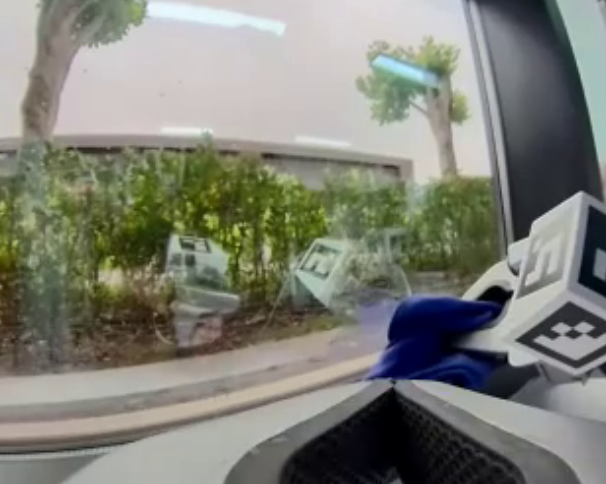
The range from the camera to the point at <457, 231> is 35.6 cm.
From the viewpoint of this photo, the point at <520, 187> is 33.7 cm away.
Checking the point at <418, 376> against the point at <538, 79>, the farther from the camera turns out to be the point at <538, 79>.
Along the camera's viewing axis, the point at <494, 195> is 37.3 cm out.
